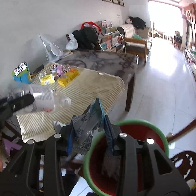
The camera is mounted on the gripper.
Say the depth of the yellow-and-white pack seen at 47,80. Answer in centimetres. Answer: The depth is 54.3 centimetres.
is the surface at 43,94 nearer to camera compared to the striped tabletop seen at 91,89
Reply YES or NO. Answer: YES.
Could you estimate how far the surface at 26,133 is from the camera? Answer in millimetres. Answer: Roughly 322 millimetres.
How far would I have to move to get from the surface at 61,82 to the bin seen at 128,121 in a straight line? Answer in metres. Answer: It comes to 0.412 metres.
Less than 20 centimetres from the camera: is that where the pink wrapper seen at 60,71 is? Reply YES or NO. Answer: NO.
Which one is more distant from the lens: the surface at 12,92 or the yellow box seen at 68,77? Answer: The yellow box seen at 68,77 is deeper.
